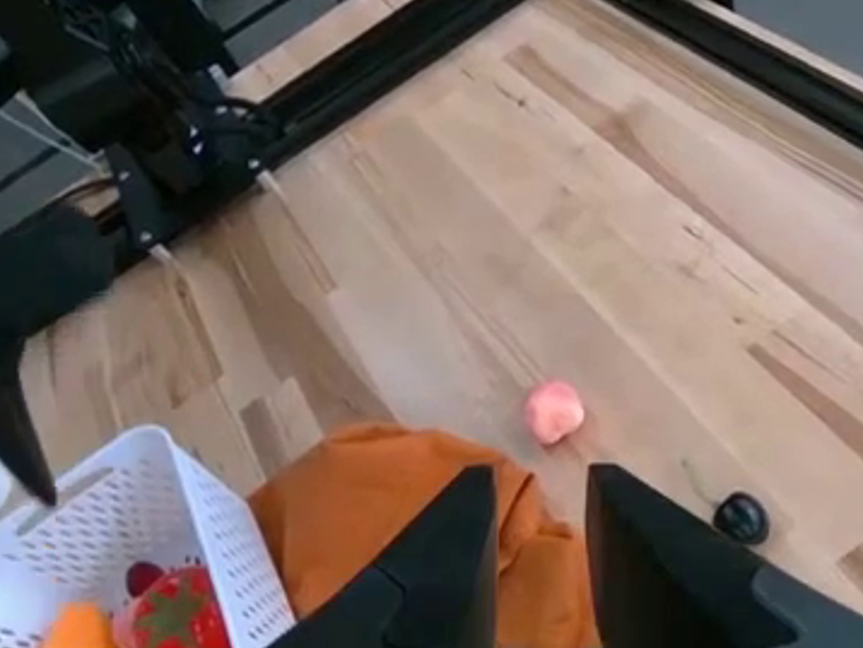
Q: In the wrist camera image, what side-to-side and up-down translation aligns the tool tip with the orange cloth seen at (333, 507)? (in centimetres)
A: 8.6 centimetres to the left, then 16.3 centimetres down.
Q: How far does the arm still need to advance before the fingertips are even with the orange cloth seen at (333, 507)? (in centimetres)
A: Roughly 26.6 centimetres.
